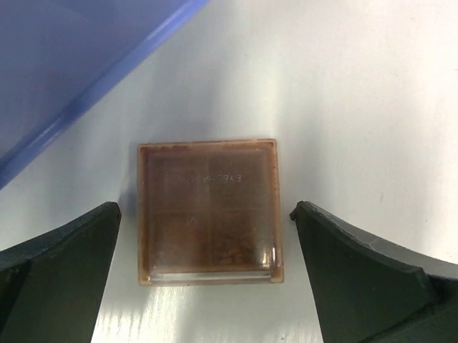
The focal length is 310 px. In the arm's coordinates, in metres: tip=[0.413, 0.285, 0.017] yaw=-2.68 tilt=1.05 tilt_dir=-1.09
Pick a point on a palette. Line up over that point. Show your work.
Palette: at (209, 214)
Where the gripper would land: (206, 207)
Gap right in the image ≈ 0.001 m
Gap up in the image ≈ -0.003 m
Image right, in the arm's axes = (cos(yaw), sin(yaw)) = (cos(-2.68), sin(-2.68)) = (-0.895, -0.445)
Image up, in the arm's axes = (-sin(yaw), cos(yaw)) = (0.445, -0.895)
Move = gap right * image right + gap up * image up = 0.001 * (-0.895, -0.445) + (-0.003) * (0.445, -0.895) = (-0.002, 0.002) m
Goal = tip + move = (0.413, 0.285) + (-0.002, 0.002) = (0.411, 0.287) m
Length of the move = sqrt((-0.002)^2 + 0.002^2) = 0.003 m
Lined up before the move (within 0.02 m)? 0.003 < 0.02, so yes
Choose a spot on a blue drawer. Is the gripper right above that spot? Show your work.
Blue drawer: at (36, 71)
Where the gripper would land: (206, 207)
Gap right in the image ≈ -0.093 m
Gap up in the image ≈ 0.073 m
Image right, in the arm's axes = (cos(yaw), sin(yaw)) = (cos(-2.68), sin(-2.68)) = (-0.895, -0.445)
Image up, in the arm's axes = (-sin(yaw), cos(yaw)) = (0.445, -0.895)
Move = gap right * image right + gap up * image up = -0.093 * (-0.895, -0.445) + 0.073 * (0.445, -0.895) = (0.116, -0.024) m
Goal = tip + move = (0.413, 0.285) + (0.116, -0.024) = (0.529, 0.261) m
Length of the move = sqrt(0.116^2 + (-0.024)^2) = 0.118 m
Lined up (within 0.02 m)? 0.118 >= 0.02, so no
